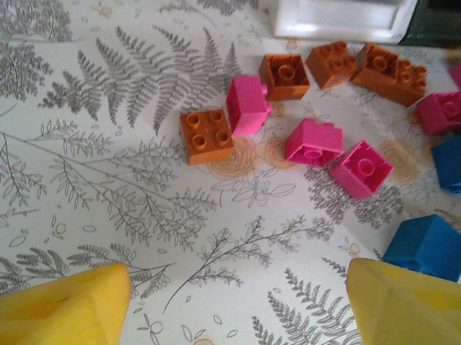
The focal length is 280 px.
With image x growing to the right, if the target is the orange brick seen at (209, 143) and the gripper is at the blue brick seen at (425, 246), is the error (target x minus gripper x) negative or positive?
negative
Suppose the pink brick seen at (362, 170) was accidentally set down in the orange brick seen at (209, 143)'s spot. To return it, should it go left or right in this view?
right
